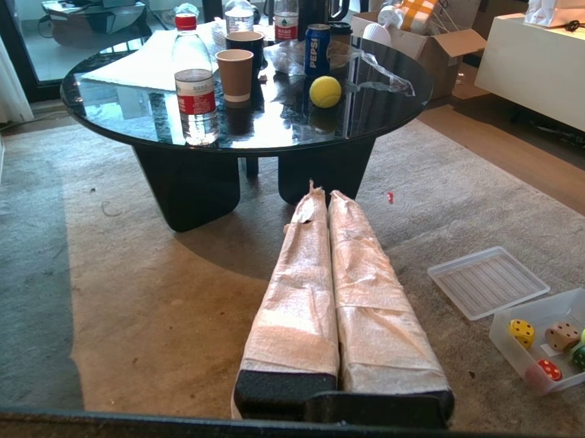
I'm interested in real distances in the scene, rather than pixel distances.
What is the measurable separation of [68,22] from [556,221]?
3148mm

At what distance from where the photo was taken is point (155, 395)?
800mm

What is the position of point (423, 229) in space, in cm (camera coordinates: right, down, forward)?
(41.0, 3.5, 123.3)

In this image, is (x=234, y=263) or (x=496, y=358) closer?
(x=496, y=358)

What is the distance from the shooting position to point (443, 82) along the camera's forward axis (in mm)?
2060

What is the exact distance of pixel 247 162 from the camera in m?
1.456

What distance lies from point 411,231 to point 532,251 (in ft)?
1.165

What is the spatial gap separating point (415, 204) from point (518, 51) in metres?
0.950

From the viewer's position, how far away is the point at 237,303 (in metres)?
0.990

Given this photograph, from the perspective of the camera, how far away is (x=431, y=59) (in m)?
1.911

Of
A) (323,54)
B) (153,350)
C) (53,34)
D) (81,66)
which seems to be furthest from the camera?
(53,34)

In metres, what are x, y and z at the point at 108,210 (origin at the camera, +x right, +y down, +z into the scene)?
(-0.602, -0.026, 1.277)

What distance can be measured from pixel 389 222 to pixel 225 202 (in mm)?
528

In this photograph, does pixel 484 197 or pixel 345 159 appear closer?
pixel 345 159

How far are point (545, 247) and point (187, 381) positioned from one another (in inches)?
42.46

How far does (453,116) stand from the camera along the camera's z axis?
1932 mm

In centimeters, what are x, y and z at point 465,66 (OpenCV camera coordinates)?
(106.2, -93.9, 243.8)

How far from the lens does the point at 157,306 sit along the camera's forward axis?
3.204ft

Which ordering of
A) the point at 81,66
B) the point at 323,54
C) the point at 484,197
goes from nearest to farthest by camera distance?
the point at 323,54, the point at 81,66, the point at 484,197

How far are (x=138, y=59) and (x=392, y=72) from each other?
712mm

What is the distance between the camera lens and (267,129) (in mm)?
783

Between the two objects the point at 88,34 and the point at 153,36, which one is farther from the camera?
the point at 88,34

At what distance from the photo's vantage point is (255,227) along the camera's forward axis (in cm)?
122.5
